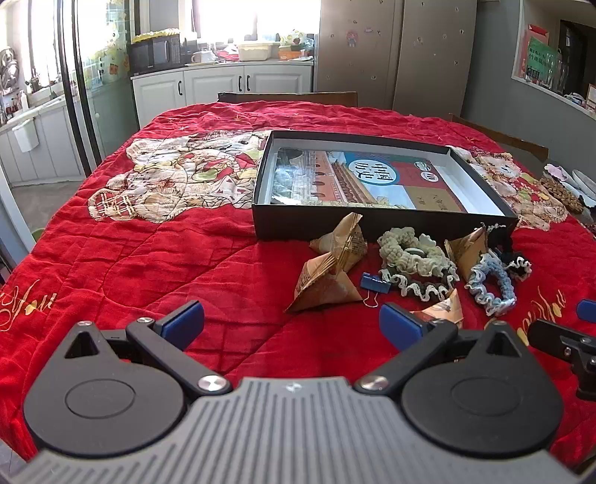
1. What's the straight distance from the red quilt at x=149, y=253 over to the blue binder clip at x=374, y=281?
About 0.223 m.
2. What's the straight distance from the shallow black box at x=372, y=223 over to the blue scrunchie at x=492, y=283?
About 0.147 m.
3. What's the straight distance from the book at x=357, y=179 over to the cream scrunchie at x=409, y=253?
About 0.170 m.
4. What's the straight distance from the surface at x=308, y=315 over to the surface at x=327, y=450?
About 0.175 m.
